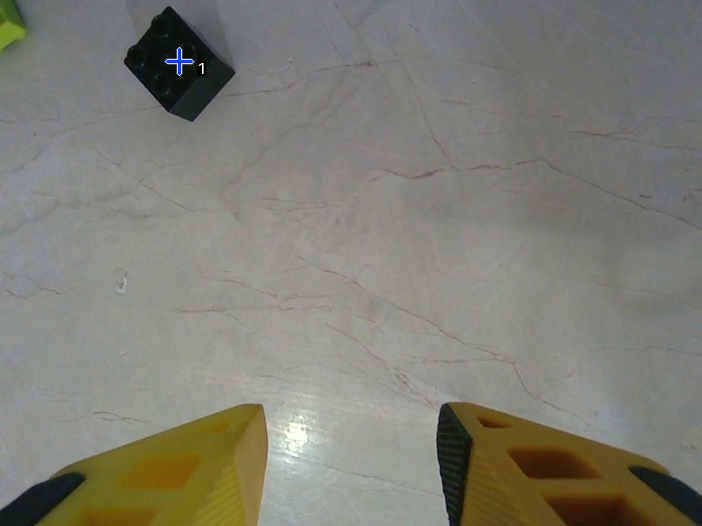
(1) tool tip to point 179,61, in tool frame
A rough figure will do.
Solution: left: 3 inches; up: 3 inches; forward: 5 inches
